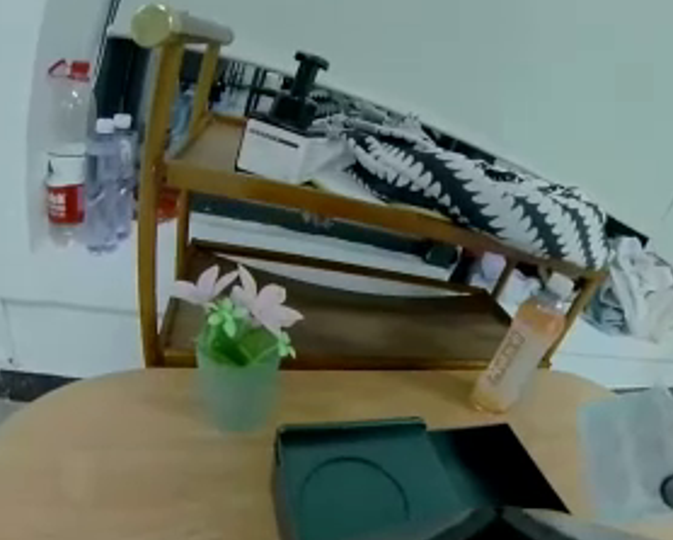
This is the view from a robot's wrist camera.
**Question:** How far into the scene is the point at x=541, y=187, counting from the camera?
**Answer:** Around 61.0 cm.

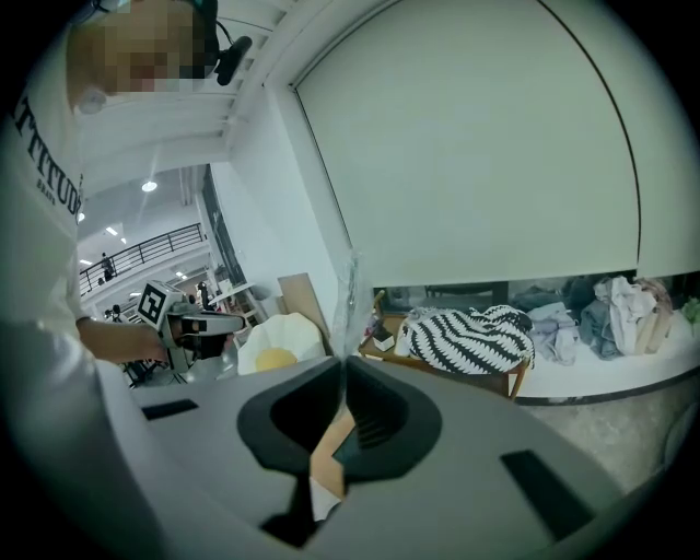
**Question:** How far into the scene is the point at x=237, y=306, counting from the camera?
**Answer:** Around 219.0 cm.

